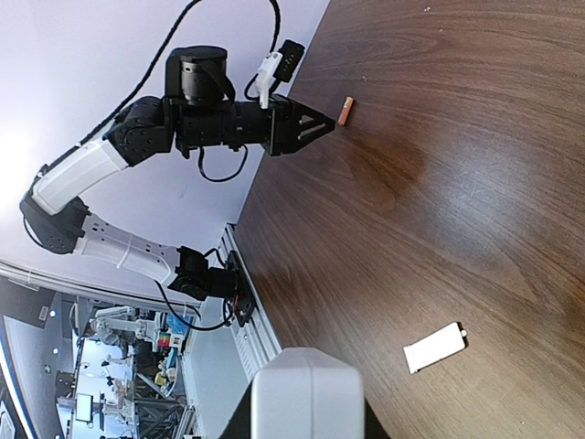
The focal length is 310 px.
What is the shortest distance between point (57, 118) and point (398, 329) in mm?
773

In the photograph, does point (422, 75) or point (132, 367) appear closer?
point (422, 75)

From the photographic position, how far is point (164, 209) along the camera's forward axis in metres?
0.726

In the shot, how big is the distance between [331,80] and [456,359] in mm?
463

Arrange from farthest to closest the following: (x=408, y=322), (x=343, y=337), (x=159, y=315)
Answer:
1. (x=159, y=315)
2. (x=343, y=337)
3. (x=408, y=322)

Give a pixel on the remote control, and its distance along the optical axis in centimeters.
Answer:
(435, 347), 23.1 centimeters

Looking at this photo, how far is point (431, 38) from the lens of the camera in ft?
1.015

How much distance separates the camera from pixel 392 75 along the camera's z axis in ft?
1.193

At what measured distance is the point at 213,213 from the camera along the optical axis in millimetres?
770

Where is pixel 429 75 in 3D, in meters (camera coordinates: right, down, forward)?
(0.151, -0.162, 0.307)

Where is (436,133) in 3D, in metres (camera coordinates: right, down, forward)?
(0.142, -0.085, 0.286)

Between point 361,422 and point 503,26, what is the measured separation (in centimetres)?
34.6

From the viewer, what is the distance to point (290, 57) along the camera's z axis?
345 millimetres

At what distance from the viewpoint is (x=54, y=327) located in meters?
3.320

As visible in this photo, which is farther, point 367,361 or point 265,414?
point 367,361

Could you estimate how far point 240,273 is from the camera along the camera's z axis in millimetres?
635

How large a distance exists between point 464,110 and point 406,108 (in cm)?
8.4

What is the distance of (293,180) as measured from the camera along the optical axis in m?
0.538
